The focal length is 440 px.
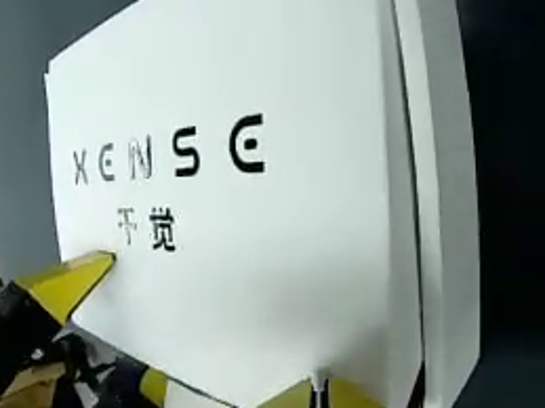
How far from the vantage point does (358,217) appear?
0.09 meters

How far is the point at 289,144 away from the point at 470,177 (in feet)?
0.15

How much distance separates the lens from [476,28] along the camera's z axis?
112 mm

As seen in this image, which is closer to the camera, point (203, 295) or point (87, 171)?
point (203, 295)

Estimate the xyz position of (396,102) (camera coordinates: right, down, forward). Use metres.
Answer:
(0.024, -0.021, 0.085)

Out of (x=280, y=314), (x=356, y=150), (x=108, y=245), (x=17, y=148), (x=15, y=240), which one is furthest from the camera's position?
(x=15, y=240)

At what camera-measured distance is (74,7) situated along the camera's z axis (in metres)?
0.25

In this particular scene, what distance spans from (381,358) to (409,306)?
0.044 feet

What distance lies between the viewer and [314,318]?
0.10m

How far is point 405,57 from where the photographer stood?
0.276ft

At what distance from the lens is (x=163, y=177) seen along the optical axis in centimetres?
13.2

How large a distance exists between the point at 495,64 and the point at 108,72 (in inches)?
5.03

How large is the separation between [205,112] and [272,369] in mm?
71

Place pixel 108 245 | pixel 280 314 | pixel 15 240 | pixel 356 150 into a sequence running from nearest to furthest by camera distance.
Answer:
pixel 356 150
pixel 280 314
pixel 108 245
pixel 15 240

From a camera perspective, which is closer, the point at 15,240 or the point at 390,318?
the point at 390,318

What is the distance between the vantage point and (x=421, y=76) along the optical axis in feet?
0.28

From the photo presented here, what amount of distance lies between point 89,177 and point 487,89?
0.479 feet

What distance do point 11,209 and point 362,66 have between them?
47.5cm

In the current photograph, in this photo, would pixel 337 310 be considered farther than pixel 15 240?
No

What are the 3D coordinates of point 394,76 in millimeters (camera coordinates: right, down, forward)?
(24, -26, 84)

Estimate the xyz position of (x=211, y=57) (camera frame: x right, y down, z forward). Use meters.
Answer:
(-0.017, -0.038, 0.111)

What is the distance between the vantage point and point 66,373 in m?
1.99

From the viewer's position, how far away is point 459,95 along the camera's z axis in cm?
10.0
